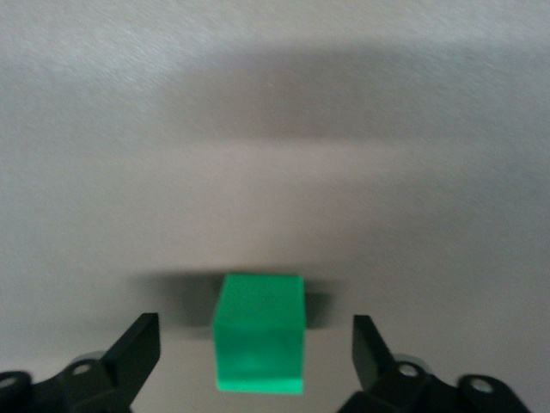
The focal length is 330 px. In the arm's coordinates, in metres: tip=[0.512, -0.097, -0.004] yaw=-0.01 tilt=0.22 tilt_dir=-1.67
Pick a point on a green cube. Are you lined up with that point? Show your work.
Green cube: pixel (259, 332)
Spot straight below the gripper: (256, 336)
Gap right in the image ≈ 0.005 m
Gap up in the image ≈ 0.029 m
Image right, in the arm's axes = (cos(yaw), sin(yaw)) = (cos(-0.01), sin(-0.01)) = (1.000, -0.010)
Image up, in the arm's axes = (-sin(yaw), cos(yaw)) = (0.010, 1.000)
Move = gap right × image right + gap up × image up = 0.005 × (1.000, -0.010) + 0.029 × (0.010, 1.000) = (0.005, 0.029) m
New position = tip + move = (0.512, -0.097) + (0.005, 0.029) = (0.517, -0.068) m
Distance to move = √(0.005² + 0.029²) = 0.029 m
Lined up (within 0.02 m)? 0.029 ≥ 0.02, so no
